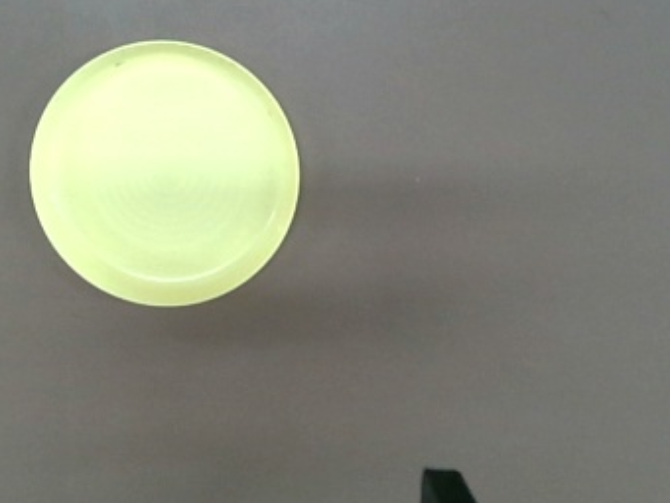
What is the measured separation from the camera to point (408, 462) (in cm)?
60.6

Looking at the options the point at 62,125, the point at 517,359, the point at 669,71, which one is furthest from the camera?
the point at 517,359

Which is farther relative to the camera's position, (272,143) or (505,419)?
(505,419)

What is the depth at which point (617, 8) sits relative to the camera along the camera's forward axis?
1.766 feet

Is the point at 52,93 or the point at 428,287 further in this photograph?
the point at 428,287

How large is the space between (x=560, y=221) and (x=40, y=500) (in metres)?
0.447

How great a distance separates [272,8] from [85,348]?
0.281 metres

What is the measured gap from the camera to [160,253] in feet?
1.777

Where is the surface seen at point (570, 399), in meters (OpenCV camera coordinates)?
(0.177, 0.111, 0.607)

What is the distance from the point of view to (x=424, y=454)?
0.606 m

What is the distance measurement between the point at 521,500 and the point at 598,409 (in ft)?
0.305

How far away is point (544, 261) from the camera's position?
57.8cm

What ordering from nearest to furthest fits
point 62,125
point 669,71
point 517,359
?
point 62,125, point 669,71, point 517,359

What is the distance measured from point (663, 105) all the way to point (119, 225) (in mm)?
395

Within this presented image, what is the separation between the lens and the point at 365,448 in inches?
23.61

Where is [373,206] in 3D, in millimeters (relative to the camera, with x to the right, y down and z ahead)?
(27, -33, 554)

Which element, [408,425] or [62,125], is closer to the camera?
[62,125]

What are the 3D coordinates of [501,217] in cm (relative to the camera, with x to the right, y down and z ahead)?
(11.9, -2.5, 56.6)

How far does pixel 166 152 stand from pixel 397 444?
28.2 cm

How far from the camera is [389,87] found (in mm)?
535

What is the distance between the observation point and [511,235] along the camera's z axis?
57.0cm

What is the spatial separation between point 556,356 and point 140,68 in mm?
371

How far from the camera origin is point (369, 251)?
1.843ft
